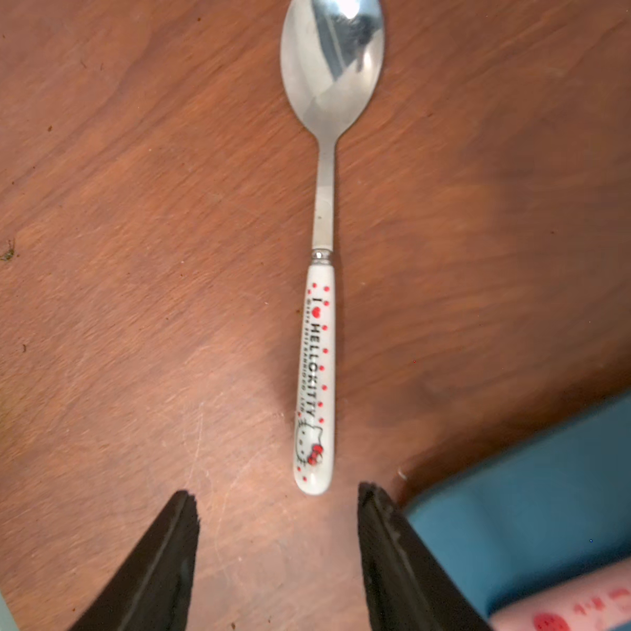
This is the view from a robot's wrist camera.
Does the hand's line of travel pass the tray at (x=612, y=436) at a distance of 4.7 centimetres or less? Nope
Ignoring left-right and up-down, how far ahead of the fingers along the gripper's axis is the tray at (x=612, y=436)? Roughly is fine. 0.03 metres from the fingertips.
